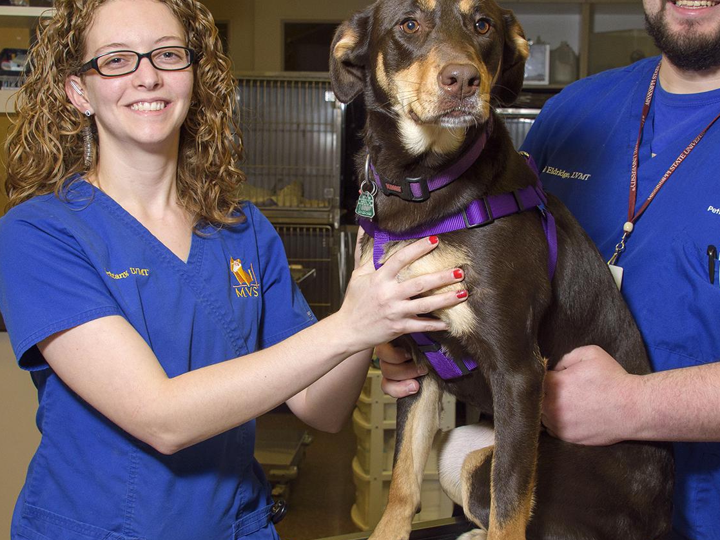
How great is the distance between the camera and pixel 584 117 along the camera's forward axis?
1739mm

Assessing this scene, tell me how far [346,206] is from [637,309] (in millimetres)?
4457

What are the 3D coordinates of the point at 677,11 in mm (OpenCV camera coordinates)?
(510, -416, 1485)

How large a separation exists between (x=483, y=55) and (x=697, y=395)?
2.00ft

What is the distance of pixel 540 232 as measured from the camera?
1365 millimetres

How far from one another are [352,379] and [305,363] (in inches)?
12.7

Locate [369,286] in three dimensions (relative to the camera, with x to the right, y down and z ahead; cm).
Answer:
(1, 2, 124)

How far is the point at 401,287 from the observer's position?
120 cm

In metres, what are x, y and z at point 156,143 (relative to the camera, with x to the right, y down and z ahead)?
(-0.32, -0.20, 1.51)

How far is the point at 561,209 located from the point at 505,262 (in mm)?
222

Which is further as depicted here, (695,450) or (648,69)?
(648,69)

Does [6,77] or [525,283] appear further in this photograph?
[6,77]

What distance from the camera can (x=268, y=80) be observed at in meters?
5.70

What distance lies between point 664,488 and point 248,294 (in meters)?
0.74

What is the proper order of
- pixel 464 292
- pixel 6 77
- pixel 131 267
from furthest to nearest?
pixel 6 77
pixel 131 267
pixel 464 292

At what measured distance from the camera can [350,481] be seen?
15.5 feet

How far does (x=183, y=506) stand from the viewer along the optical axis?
149cm

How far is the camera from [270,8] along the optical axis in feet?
25.0

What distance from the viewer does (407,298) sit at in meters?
1.21

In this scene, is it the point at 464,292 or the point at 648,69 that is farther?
the point at 648,69

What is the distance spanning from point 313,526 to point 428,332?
2926 mm

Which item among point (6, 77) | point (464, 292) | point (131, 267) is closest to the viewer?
point (464, 292)

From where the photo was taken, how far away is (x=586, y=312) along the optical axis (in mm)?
1421
